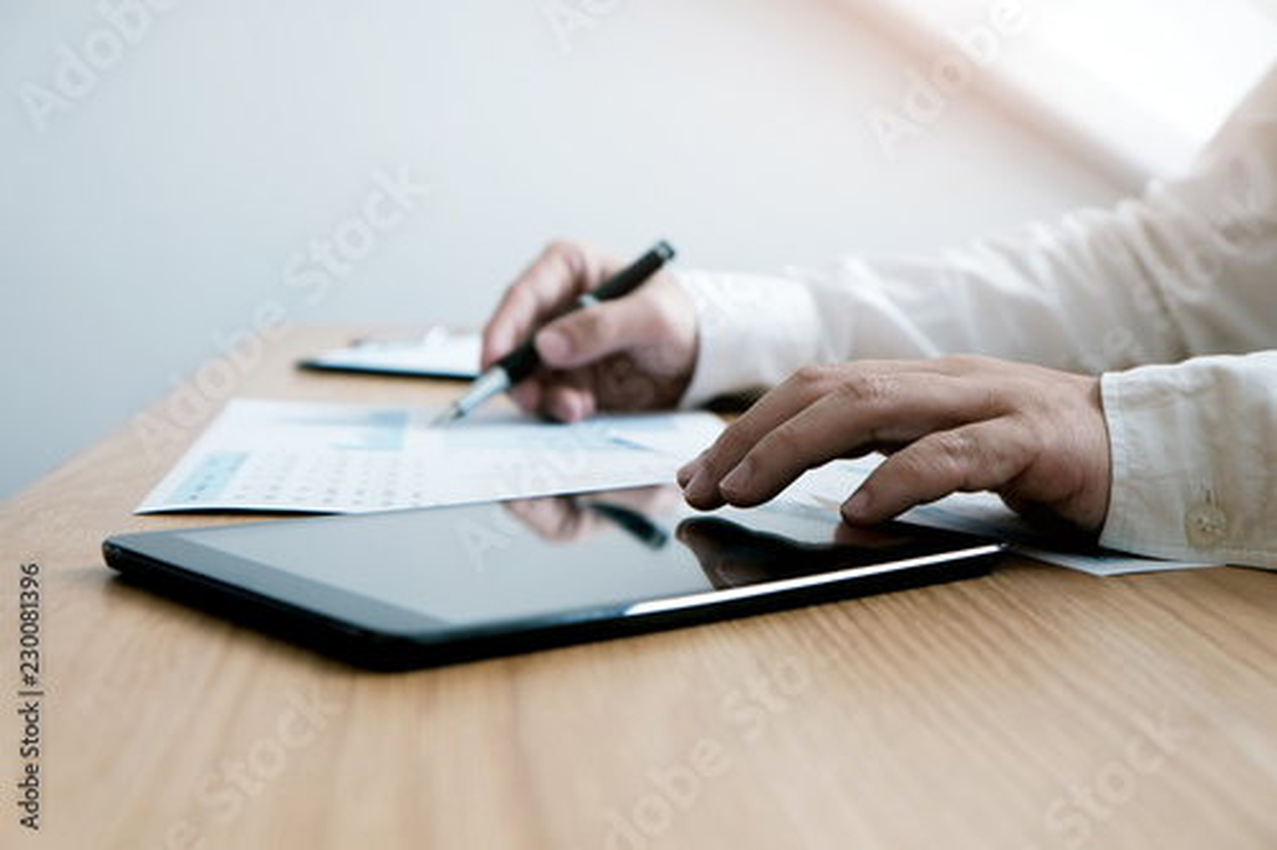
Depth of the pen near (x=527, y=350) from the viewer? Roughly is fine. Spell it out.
sixty-eight centimetres
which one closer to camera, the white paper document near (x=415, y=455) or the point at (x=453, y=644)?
the point at (x=453, y=644)
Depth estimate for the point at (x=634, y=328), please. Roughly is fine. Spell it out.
sixty-eight centimetres
